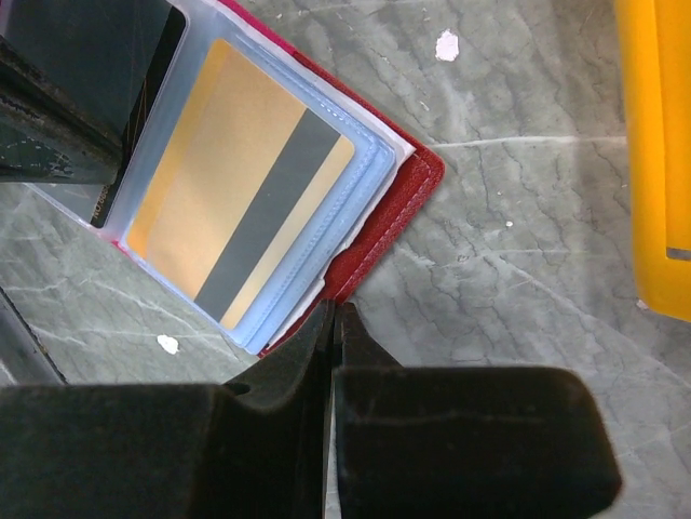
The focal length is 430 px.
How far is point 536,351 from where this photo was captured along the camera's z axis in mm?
145

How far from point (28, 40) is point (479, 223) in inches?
6.21

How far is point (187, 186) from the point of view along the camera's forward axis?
14.4 cm

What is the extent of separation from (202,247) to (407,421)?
0.132 meters

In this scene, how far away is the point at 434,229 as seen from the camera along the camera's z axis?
0.455 feet

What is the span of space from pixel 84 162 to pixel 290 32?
0.074m

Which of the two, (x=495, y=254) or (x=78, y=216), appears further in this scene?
(x=78, y=216)

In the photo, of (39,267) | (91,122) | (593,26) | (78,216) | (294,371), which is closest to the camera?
(294,371)

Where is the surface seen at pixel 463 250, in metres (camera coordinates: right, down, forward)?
(0.036, -0.002, 0.138)

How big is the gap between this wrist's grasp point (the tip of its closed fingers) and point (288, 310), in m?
0.020

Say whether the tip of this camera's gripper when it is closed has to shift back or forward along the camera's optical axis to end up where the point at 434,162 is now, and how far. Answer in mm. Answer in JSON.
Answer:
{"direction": "back", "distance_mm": 22}

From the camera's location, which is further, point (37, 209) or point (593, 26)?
point (37, 209)

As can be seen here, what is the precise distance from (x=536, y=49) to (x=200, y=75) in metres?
0.098

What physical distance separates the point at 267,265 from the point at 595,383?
119 mm

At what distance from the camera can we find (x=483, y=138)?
0.411ft

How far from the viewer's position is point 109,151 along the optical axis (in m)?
0.136

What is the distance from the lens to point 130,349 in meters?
0.193

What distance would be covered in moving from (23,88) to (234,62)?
2.17 inches

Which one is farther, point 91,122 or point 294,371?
point 91,122

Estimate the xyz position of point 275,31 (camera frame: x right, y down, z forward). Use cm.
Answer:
(-2.4, -6.9, 12.9)

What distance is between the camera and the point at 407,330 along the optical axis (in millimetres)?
154

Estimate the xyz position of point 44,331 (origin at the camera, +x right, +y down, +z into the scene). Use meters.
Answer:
(-0.150, 0.036, 0.203)

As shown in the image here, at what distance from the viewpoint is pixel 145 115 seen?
138 millimetres

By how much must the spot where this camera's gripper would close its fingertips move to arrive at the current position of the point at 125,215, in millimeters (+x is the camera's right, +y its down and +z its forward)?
(-81, -32, 6)

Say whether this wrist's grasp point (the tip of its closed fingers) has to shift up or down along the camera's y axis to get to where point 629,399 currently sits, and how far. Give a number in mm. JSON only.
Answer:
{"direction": "down", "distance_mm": 32}

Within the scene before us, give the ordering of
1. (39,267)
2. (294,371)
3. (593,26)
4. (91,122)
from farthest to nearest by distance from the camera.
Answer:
(39,267) > (91,122) > (593,26) > (294,371)

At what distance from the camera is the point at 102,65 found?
134 millimetres
